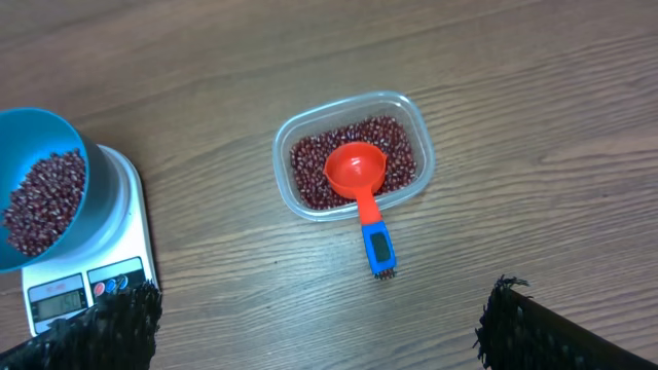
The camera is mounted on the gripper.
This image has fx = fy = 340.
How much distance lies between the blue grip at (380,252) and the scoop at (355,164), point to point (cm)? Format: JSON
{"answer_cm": 11.8}
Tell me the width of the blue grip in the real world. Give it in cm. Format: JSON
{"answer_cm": 2.2}
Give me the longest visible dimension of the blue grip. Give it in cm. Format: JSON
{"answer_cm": 4.1}
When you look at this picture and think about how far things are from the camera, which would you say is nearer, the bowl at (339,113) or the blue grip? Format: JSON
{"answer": "blue grip"}
